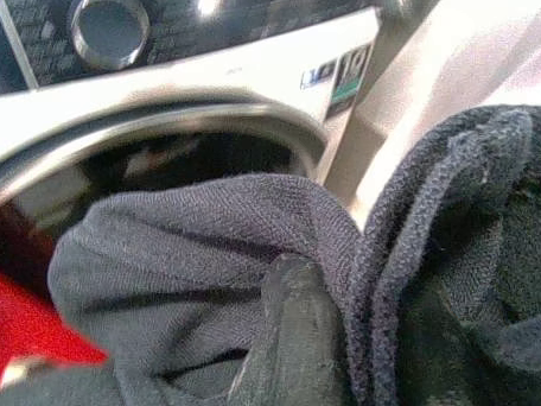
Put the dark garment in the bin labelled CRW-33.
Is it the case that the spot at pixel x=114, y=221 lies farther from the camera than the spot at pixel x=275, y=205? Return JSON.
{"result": true}
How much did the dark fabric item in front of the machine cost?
The photo doesn't show its price, so I can't tell.
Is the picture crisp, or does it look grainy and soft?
It looks somewhat grainy and soft, with some blur in the background.
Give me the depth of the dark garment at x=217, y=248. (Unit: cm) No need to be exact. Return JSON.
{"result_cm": 11}
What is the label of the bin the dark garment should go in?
The dark garment should go in the bin labelled CRW-33.
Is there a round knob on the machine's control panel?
Yes, there is.
